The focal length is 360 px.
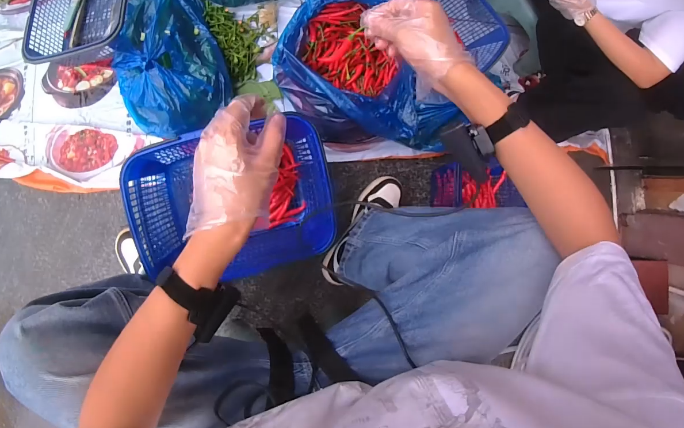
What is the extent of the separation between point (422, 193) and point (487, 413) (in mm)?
696

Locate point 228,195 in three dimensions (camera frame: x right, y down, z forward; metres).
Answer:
(-0.108, -0.018, 0.323)

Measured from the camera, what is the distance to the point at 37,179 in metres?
0.57

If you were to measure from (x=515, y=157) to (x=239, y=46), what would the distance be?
2.060ft

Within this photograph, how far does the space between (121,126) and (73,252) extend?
0.990 feet

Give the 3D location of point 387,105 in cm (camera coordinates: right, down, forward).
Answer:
(9.5, -22.7, 71.8)

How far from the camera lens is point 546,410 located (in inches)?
7.74

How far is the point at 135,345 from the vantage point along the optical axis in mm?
258

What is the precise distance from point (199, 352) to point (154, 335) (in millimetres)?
138

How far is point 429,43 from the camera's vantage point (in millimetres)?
334

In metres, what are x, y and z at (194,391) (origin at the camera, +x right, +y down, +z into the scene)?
(-0.171, 0.204, 0.347)

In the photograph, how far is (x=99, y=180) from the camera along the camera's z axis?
2.068 feet

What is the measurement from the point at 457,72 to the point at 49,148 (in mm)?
824

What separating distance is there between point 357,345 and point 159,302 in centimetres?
27.9

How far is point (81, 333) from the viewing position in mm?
285

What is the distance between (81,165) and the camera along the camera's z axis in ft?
2.06

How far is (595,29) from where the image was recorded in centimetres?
49.6

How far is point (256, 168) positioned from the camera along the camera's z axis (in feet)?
1.12
